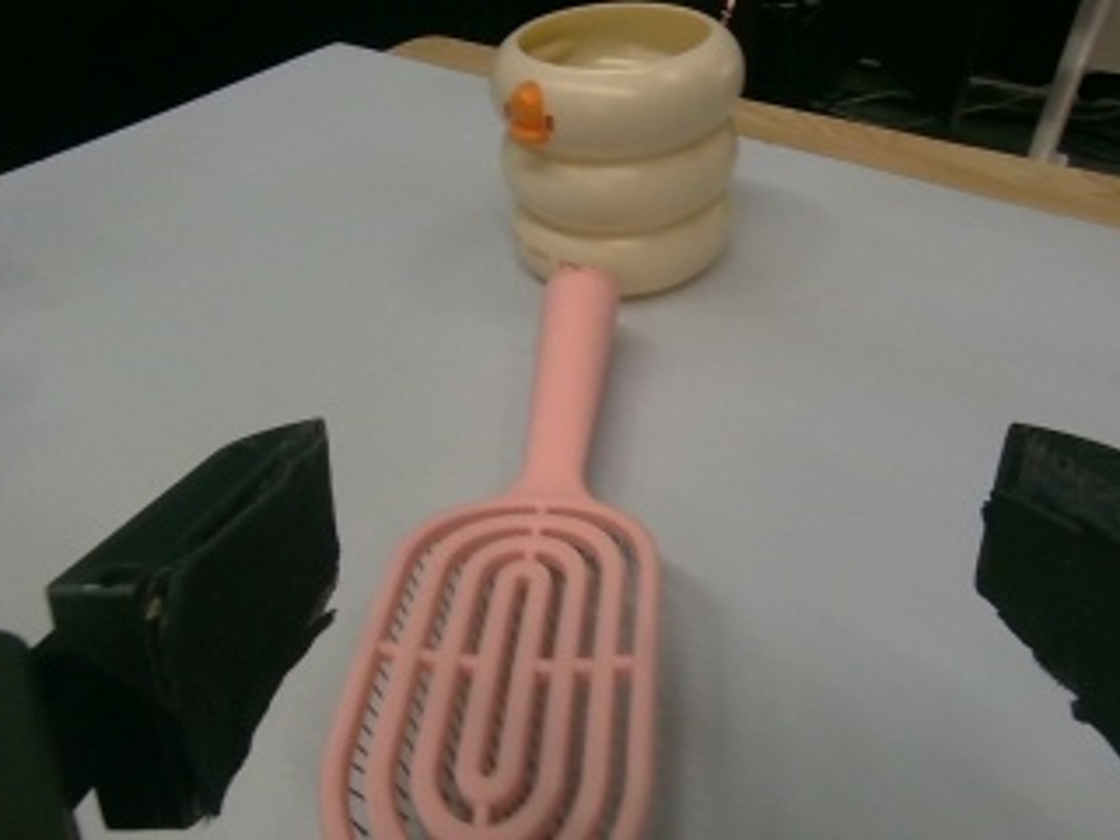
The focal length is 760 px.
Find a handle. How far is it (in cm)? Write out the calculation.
Pixel: (582, 288)
Endpoints: (535, 378), (601, 388)
Span in pixels = sqrt((601 - 535)**2 + (388 - 378)**2) = 67 px
Real span ~ 2.3 cm
Depth = focal length * real span / span in pixels = 760 * 2.3 / 67 = 26.1 cm
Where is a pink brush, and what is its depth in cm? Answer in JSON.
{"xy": [491, 743], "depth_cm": 17.0}
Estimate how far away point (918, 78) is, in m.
1.732
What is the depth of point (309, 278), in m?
0.372
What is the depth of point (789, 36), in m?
1.701
